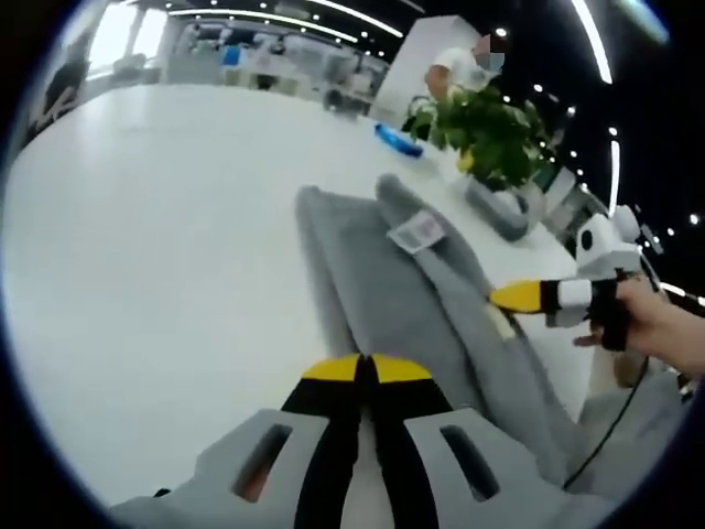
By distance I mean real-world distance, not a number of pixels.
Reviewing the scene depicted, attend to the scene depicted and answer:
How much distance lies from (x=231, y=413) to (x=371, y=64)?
4.963 meters

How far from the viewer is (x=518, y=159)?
0.401m

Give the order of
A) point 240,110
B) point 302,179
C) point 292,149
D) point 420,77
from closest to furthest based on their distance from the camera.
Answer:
point 302,179
point 292,149
point 240,110
point 420,77

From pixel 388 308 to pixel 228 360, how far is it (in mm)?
104

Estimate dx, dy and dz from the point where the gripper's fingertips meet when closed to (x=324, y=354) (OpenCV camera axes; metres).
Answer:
(-0.019, 0.006, 0.005)

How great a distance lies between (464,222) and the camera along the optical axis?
0.403 metres

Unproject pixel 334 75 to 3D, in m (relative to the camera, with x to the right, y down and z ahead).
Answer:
(-0.443, -2.994, 2.982)

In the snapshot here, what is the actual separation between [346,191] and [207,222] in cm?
17.7

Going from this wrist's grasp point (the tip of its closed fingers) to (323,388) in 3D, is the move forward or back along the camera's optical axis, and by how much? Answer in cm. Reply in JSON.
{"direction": "back", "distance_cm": 4.5}

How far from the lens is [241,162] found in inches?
9.67

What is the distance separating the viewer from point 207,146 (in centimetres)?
24.5

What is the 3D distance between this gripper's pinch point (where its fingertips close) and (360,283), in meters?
0.048

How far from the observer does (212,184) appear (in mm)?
194

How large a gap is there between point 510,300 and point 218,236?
249mm

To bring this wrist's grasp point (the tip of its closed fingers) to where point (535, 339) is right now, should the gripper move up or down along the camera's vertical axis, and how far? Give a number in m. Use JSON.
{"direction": "down", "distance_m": 0.057}

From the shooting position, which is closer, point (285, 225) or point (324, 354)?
point (324, 354)

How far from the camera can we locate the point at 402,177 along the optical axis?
0.435m

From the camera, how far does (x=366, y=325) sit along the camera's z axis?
0.138 metres

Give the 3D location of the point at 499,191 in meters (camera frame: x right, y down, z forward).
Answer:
(0.336, -0.162, 0.482)

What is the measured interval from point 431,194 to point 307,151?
24.7 cm

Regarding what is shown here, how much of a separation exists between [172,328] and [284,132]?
401 mm

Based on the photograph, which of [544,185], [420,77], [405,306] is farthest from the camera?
[420,77]

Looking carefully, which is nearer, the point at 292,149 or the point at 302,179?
the point at 302,179

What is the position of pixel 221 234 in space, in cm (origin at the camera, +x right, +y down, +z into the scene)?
(-10.8, -1.8, 15.9)

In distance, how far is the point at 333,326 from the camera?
145mm

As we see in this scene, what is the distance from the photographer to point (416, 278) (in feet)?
0.600

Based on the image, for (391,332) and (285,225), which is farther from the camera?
(285,225)
